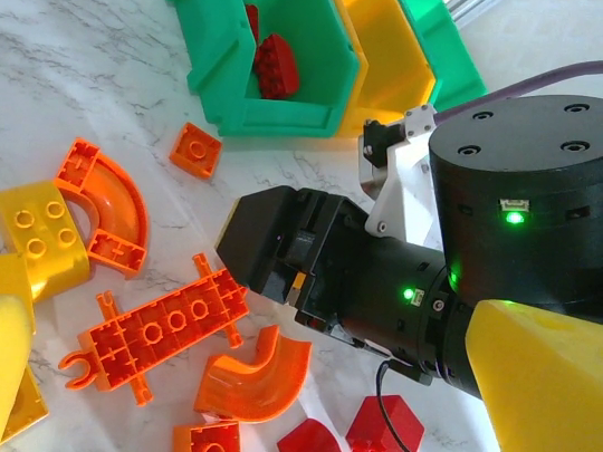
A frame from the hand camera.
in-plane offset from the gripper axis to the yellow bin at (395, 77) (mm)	right: 152 and down: 55
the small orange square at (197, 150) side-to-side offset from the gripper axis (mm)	left: 39
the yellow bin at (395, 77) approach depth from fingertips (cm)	38.9
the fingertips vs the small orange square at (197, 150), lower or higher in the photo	lower
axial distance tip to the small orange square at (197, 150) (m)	0.221
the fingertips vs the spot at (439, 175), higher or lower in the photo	lower
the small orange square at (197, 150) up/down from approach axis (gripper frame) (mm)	down: 63
